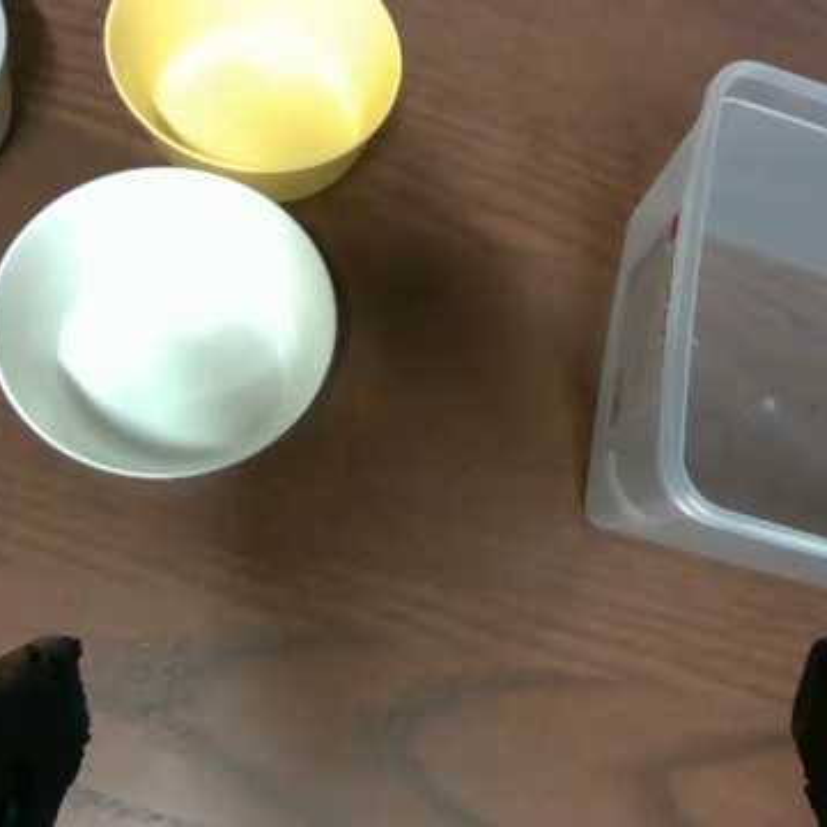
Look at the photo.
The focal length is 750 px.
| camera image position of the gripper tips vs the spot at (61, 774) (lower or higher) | higher |
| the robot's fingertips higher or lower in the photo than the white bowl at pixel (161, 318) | lower |
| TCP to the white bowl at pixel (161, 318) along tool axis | 22 cm |
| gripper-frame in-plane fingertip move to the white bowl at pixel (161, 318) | 11 cm left, then 3 cm down |
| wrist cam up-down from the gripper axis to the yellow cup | 6 cm up |
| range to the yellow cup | 35 cm |
